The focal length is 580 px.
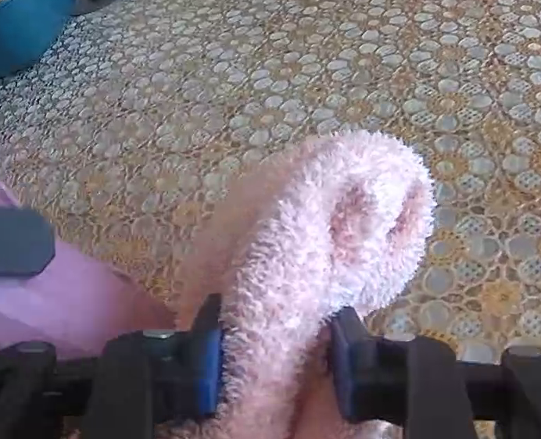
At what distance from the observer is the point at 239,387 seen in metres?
0.11

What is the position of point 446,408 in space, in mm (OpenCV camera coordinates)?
(23, 26, 73)

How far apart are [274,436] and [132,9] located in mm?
480

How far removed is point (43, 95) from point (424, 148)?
0.32 meters

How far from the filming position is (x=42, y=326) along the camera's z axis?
15.0 cm

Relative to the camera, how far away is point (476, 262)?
8.35 inches

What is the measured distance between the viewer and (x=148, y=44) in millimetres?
439

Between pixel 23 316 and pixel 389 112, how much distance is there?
0.21 metres

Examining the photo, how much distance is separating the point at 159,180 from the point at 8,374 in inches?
9.22

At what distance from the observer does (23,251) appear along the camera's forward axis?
143mm

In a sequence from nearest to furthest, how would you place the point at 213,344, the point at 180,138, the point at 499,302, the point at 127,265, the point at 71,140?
the point at 213,344 < the point at 499,302 < the point at 127,265 < the point at 180,138 < the point at 71,140

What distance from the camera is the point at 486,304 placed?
199 millimetres

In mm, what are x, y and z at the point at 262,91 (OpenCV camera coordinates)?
(-5, -75, 338)

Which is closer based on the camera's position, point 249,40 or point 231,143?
point 231,143

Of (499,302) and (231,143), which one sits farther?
(231,143)

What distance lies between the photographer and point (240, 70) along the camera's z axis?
0.36m

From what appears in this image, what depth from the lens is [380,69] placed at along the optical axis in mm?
316

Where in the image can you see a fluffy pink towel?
[325, 236]
